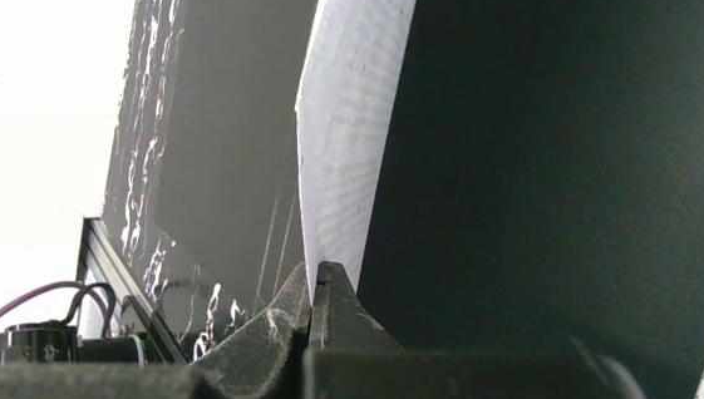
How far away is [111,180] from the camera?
2.295 ft

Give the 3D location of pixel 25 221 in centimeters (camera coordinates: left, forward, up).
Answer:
(44.0, 72.3, -3.0)

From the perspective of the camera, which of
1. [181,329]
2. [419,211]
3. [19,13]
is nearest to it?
[419,211]

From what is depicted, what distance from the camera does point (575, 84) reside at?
19.5 centimetres

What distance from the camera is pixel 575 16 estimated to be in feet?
0.644

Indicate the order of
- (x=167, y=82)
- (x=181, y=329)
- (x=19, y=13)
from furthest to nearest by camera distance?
(x=19, y=13), (x=167, y=82), (x=181, y=329)

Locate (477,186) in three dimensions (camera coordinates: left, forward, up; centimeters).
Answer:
(-5.2, 22.5, 0.5)

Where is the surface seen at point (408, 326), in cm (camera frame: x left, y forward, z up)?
(-2.6, 25.0, -5.9)

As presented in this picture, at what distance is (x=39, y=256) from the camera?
74.7 cm

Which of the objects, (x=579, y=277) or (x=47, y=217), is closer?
(x=579, y=277)

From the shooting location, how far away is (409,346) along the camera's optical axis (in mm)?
248

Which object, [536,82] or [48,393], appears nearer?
[48,393]

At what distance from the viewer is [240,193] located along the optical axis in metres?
0.396

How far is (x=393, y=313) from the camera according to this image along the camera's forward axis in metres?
0.259

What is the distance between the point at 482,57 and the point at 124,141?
54.8cm

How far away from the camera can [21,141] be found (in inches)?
27.26

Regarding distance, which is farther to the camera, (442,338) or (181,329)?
(181,329)

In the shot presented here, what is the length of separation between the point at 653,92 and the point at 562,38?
0.134 ft

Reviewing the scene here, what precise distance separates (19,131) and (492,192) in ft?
2.219

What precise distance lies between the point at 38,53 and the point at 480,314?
67.4 centimetres

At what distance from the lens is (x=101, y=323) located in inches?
25.68

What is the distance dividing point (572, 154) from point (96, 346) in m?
0.457

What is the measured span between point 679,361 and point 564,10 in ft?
0.411
